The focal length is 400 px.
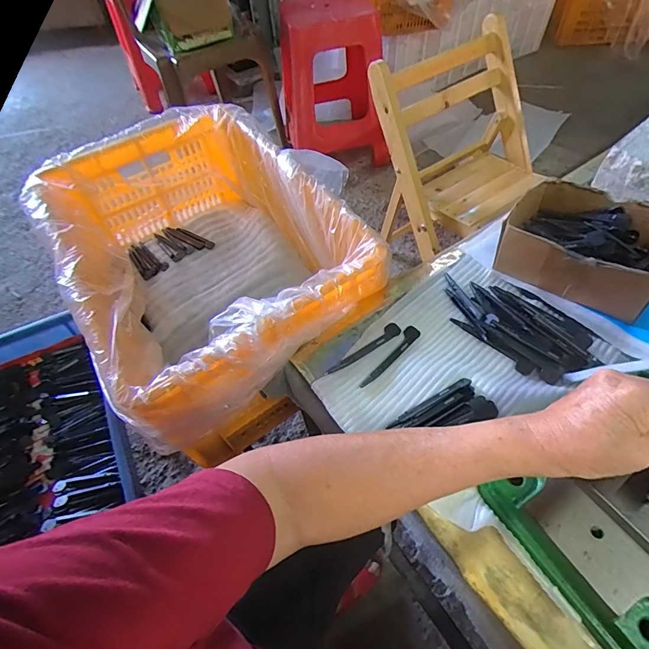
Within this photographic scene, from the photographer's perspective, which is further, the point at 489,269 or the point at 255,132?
the point at 255,132

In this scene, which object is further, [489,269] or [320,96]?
[320,96]

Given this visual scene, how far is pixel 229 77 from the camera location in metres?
1.507

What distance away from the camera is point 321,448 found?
0.959 ft

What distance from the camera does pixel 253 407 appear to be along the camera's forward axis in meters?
0.557

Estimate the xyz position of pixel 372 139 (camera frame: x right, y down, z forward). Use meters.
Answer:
(0.165, -0.643, 1.395)

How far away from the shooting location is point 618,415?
0.837 ft

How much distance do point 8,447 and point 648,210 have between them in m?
0.886

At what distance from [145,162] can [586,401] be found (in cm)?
68.6

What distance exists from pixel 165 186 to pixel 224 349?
0.449 m

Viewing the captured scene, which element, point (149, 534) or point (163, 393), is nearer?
point (149, 534)

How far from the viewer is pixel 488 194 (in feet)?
3.155

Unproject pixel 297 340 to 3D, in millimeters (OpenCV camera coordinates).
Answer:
(-31, 19, 459)

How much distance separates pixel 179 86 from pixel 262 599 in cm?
122.7

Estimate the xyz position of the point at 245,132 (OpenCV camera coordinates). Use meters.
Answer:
(-0.129, -0.312, 0.655)

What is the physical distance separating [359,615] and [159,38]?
55.48 inches

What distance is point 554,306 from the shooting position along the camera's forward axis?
446 mm

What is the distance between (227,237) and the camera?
2.487ft

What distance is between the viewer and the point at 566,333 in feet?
1.390

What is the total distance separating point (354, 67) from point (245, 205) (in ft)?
3.194

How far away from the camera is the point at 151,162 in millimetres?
670

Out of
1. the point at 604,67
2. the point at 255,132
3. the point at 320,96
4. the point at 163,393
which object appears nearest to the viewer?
the point at 163,393

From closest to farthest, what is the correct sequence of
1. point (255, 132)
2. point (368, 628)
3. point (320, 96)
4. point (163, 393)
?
point (163, 393)
point (255, 132)
point (368, 628)
point (320, 96)
